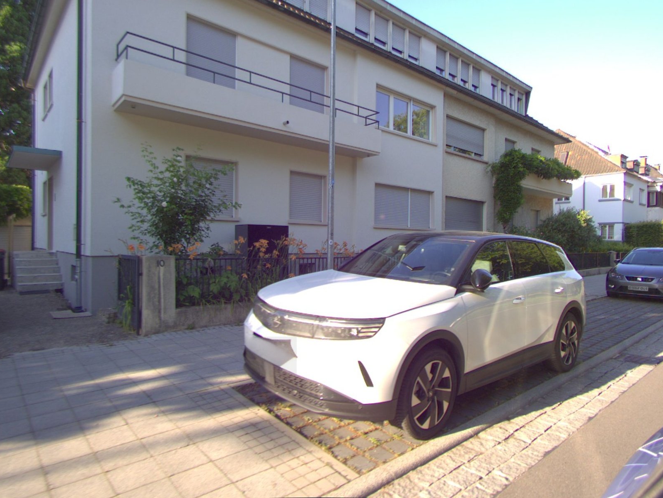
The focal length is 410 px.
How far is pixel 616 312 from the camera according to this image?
30.2ft

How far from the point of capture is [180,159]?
7686 mm

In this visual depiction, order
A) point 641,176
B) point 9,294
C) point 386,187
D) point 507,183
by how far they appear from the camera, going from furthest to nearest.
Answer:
point 641,176 → point 507,183 → point 386,187 → point 9,294

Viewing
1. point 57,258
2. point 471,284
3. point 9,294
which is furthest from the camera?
point 57,258

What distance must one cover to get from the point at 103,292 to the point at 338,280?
6.38 meters

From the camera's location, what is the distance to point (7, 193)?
637 inches

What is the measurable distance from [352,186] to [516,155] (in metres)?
8.93

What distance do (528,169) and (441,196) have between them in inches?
187

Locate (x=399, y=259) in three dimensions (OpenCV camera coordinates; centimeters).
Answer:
(90, 13, 548)

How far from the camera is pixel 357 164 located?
497 inches

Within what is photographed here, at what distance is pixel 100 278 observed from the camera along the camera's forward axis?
8101mm

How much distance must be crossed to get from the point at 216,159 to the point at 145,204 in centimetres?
306

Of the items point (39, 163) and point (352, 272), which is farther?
point (39, 163)

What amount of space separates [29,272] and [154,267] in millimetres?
6775

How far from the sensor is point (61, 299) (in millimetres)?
8942

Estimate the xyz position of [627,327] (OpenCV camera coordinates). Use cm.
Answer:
(540, 137, 766)

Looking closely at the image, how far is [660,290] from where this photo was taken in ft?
35.9

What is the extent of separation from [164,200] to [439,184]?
428 inches

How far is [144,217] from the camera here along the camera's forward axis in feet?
24.7

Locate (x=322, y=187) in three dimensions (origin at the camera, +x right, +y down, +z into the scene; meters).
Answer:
(-0.26, -1.74, 12.08)

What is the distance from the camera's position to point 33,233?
1505 centimetres

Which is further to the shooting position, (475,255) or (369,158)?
(369,158)

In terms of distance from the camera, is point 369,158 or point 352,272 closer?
point 352,272
